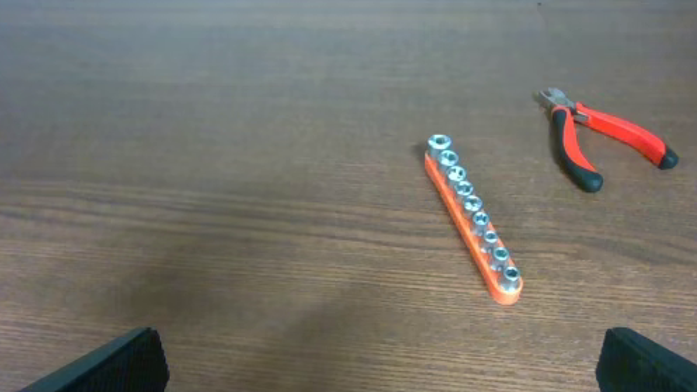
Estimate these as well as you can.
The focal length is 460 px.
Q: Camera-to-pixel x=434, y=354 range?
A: Depth: 22.9 cm.
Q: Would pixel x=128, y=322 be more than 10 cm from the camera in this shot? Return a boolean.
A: True
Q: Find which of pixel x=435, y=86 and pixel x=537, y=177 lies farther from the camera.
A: Pixel x=435, y=86 lies farther out.
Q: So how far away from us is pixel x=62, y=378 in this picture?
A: Close to 7.4 cm.
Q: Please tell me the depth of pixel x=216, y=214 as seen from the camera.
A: About 30.6 cm.
